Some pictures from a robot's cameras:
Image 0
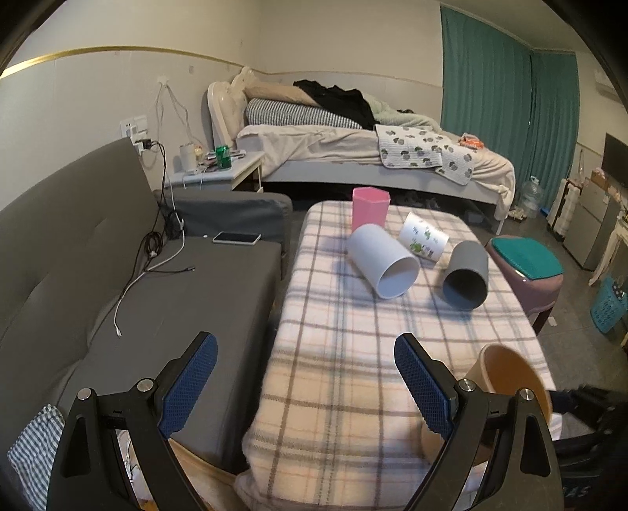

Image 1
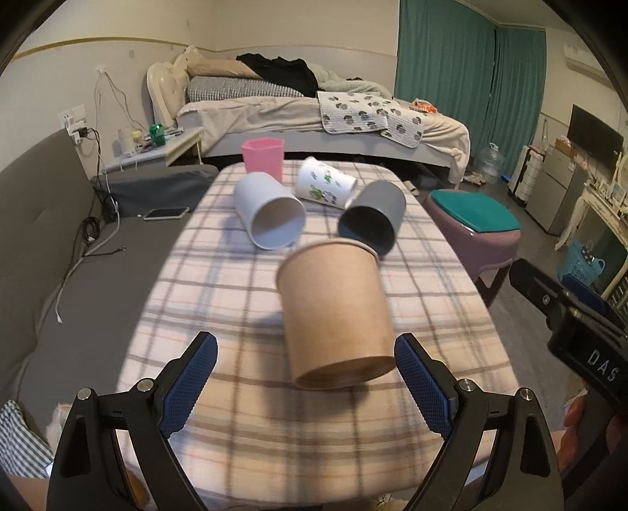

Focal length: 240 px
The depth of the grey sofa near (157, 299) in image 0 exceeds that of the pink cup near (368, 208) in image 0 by 22.4 centimeters.
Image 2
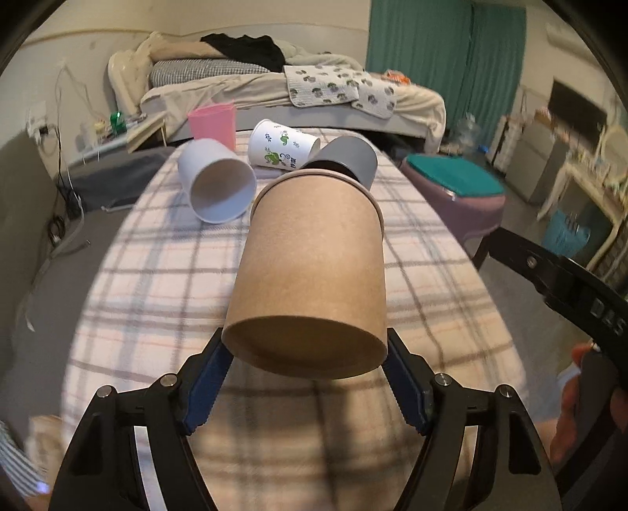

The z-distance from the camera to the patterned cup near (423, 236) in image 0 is 36.5 centimeters.
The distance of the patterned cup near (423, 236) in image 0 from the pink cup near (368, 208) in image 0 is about 10.4 centimeters.
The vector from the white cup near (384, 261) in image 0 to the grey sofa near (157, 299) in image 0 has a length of 60.8 centimeters.
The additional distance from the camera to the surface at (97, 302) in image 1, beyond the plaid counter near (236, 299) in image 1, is 20.6 centimeters.
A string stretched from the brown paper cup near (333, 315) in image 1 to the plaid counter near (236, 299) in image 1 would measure 13.2 centimeters.
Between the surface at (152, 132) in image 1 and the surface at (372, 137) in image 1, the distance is 120.9 centimeters.
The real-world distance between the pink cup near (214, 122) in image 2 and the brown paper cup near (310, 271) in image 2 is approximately 28.3 centimeters.
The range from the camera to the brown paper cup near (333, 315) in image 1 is 14.0 centimeters.
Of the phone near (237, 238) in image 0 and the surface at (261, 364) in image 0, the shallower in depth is the surface at (261, 364) in image 0.
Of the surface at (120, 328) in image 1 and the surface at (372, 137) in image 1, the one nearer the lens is the surface at (120, 328) in image 1.
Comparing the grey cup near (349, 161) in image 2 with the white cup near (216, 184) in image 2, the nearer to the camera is the grey cup.
